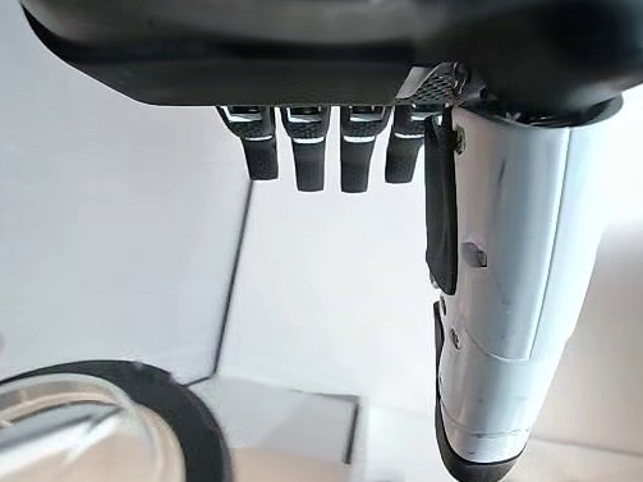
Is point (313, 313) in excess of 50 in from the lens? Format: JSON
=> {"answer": true}
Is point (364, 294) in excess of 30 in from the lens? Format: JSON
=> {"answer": true}
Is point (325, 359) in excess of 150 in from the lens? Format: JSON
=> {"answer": false}
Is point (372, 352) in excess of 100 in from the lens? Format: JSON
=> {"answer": false}
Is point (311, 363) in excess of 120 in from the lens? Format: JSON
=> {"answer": false}
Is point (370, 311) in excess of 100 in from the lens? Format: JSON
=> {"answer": false}
